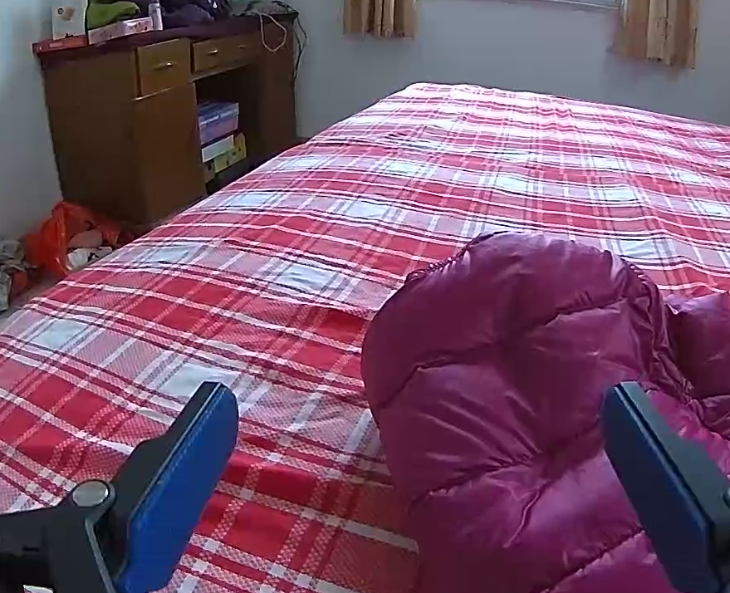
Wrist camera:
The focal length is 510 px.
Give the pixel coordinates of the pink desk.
I don't see the pink desk anywhere in the frame.
How long would a straight line from the point at (x=556, y=519) to the red plaid bed seen at (x=703, y=191) be? Roughly is fine.
Approximately 77 centimetres.
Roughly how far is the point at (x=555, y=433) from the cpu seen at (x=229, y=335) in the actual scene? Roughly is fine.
This photo doesn't show any cpu.
how far apart the point at (x=76, y=118) and the wooden desk seen at (x=163, y=124)
Roughly is fine.
They're about 38 centimetres apart.
